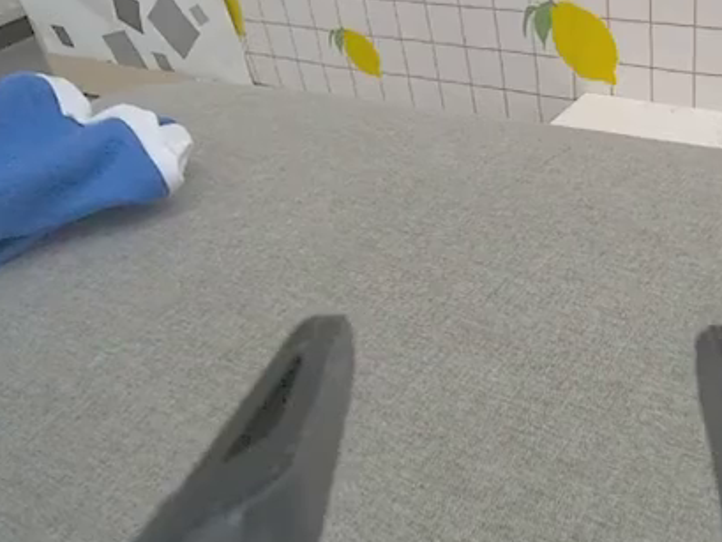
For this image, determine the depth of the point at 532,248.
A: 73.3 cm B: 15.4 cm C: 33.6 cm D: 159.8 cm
C
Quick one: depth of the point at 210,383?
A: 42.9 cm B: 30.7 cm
B
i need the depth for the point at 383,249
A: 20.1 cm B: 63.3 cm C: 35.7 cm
C
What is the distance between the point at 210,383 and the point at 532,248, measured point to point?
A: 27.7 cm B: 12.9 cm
B
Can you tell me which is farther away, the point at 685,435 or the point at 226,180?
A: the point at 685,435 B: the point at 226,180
B
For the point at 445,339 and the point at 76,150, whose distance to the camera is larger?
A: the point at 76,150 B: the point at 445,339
A
